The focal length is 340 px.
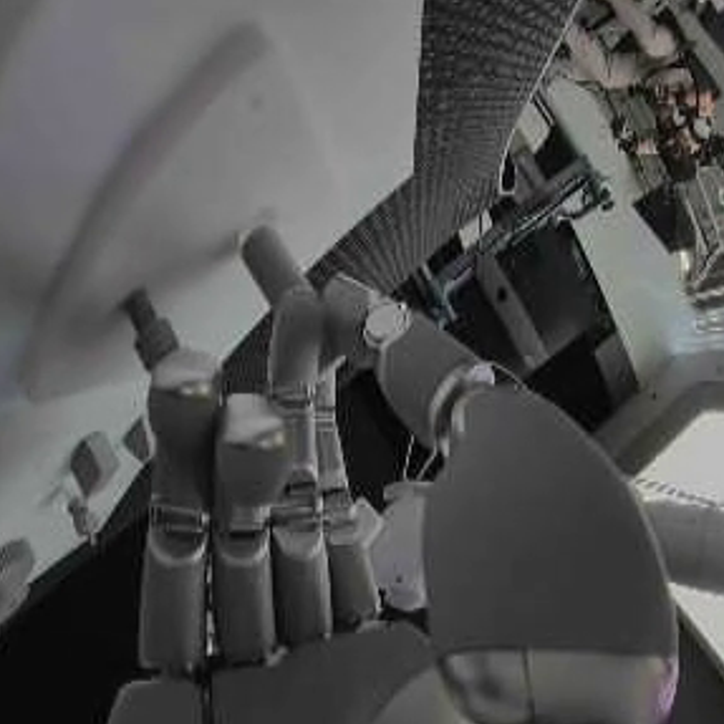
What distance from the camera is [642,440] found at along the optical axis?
7.231 ft

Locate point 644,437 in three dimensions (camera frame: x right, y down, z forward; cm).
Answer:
(236.7, 42.4, 220.2)

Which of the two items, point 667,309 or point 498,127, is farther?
point 667,309

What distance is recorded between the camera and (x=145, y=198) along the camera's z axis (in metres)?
0.073

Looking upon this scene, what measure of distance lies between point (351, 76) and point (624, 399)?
370.3 cm

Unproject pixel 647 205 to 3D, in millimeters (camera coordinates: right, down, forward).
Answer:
(2365, -1174, 2186)

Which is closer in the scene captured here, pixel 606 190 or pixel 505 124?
pixel 505 124

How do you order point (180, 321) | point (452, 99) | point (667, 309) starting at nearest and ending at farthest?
point (180, 321)
point (452, 99)
point (667, 309)

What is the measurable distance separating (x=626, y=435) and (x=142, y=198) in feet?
11.014

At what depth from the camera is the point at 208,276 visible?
0.128m

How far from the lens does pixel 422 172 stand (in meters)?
0.231

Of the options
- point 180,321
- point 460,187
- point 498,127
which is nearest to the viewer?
point 180,321

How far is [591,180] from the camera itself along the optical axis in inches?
34.71

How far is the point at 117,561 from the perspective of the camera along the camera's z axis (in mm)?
669

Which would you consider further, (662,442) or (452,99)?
(662,442)

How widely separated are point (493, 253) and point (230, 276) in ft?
3.357

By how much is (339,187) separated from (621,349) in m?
3.499

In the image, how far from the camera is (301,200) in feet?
0.470

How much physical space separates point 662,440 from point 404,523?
295.4 cm

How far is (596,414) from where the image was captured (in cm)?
282.7

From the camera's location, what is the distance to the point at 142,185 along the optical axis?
0.070 metres

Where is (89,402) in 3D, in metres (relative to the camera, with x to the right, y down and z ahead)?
(-0.111, 0.009, 0.113)
